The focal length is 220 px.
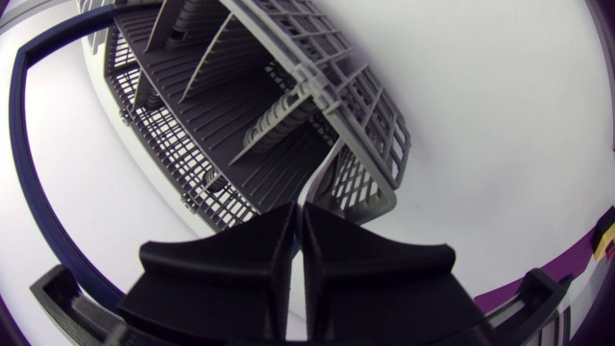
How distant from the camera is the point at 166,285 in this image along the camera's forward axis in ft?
0.117

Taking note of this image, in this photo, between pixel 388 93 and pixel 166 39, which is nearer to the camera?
pixel 166 39

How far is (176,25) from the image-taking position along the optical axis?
0.113m

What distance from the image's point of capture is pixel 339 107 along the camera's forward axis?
75 millimetres

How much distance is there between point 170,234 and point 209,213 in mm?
455

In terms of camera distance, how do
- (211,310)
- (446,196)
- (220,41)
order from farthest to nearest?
(446,196) > (220,41) > (211,310)

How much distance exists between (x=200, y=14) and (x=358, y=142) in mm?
137

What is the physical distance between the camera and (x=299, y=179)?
0.153m

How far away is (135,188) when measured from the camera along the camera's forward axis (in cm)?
47.8

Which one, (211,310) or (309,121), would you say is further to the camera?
(309,121)

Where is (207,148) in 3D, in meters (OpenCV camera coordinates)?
(-0.051, -0.005, 0.115)

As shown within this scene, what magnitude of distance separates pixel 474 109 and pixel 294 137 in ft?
0.527

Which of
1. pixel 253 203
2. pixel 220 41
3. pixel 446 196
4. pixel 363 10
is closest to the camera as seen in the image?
pixel 220 41

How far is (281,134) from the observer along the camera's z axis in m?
0.116

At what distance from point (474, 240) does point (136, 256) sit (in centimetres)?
68.7

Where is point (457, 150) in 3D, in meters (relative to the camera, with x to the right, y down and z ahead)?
(0.149, -0.006, 0.165)

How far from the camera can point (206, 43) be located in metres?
0.151

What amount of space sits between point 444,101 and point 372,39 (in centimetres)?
8.0

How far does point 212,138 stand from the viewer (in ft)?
0.394

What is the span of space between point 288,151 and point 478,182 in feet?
0.638

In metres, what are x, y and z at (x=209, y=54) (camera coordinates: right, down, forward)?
(-0.048, -0.055, 0.100)

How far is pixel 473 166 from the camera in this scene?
16.4 cm

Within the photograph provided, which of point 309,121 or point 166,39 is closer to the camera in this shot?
point 166,39
